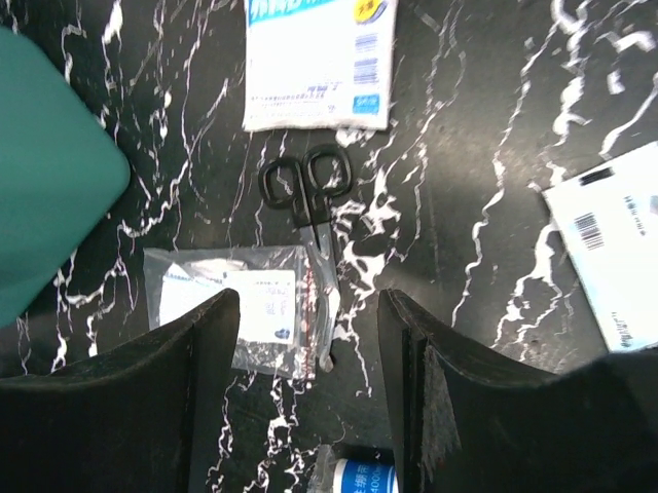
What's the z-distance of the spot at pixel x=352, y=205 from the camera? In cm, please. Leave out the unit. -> 25
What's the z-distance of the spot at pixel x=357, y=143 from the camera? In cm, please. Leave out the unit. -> 25
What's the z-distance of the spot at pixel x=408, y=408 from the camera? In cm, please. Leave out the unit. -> 10
